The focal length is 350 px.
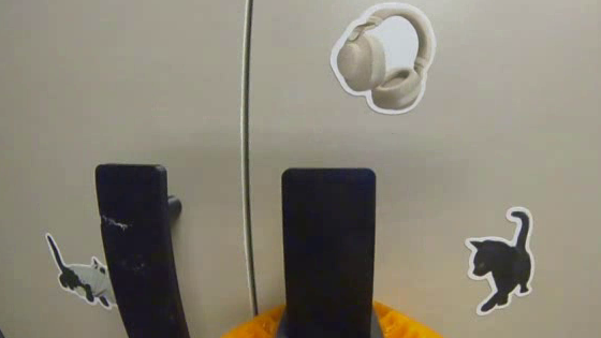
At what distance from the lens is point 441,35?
0.433 ft

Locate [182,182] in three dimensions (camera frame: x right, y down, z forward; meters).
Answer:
(-0.054, 0.008, 0.150)

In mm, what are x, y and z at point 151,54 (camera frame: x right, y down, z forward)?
(-74, -62, 149)

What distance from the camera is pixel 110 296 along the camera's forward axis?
0.163 metres

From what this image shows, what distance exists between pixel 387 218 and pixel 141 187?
0.325 feet

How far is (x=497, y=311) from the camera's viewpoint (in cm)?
14.0

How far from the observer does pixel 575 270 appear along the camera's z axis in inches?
5.25

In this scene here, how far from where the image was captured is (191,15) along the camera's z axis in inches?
5.71

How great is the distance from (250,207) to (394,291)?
0.078m

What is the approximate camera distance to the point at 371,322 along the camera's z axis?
0.402 ft

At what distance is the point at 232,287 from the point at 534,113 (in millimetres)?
169

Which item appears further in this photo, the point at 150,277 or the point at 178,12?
the point at 178,12

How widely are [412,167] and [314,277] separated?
6.5 cm

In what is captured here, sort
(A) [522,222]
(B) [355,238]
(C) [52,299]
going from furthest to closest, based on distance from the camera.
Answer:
(C) [52,299], (A) [522,222], (B) [355,238]

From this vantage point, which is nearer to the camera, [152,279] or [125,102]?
[152,279]

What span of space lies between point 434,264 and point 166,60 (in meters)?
0.164

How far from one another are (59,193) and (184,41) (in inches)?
4.73

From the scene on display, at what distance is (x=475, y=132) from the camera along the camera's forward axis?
0.134m

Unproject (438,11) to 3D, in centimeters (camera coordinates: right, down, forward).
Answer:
(6.2, -8.1, 13.1)

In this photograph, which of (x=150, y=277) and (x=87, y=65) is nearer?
(x=150, y=277)

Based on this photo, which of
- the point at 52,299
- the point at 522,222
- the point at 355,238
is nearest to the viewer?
the point at 355,238

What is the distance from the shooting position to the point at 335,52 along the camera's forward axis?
0.138 m

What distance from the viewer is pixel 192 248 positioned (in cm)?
15.1
